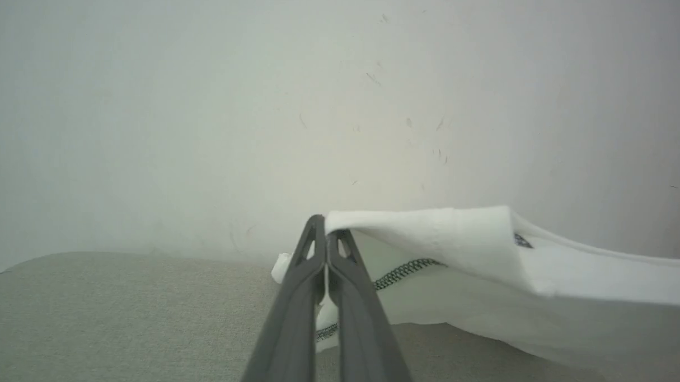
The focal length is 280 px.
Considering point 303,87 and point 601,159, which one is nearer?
point 303,87

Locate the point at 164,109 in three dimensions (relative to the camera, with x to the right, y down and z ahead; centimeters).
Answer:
(-31.7, -14.6, 48.9)

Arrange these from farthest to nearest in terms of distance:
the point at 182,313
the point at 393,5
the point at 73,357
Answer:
the point at 393,5 > the point at 182,313 > the point at 73,357

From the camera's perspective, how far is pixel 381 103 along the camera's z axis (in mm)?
519

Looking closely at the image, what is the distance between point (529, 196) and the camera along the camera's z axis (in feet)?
2.02

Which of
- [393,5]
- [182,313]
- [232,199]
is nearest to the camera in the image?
[182,313]

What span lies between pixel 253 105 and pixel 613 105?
0.73 meters

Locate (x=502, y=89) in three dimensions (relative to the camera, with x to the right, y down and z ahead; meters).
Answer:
(0.310, -0.194, 0.531)

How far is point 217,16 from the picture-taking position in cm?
44.6

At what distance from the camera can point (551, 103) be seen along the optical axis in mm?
548

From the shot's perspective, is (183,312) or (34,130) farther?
(34,130)

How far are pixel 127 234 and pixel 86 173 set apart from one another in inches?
5.63

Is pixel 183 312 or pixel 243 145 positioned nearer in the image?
pixel 183 312

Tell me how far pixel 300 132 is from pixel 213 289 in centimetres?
30.3

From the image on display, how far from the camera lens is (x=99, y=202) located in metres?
0.54

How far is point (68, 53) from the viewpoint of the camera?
44.1 cm

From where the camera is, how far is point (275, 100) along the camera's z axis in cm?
50.1

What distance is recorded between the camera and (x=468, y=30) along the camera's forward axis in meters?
0.49

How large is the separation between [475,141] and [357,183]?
251 millimetres

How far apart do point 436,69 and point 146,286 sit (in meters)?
0.57

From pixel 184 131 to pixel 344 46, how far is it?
1.080 ft

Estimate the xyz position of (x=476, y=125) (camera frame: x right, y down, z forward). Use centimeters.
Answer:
(26.8, -12.9, 55.0)

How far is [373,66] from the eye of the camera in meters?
0.50
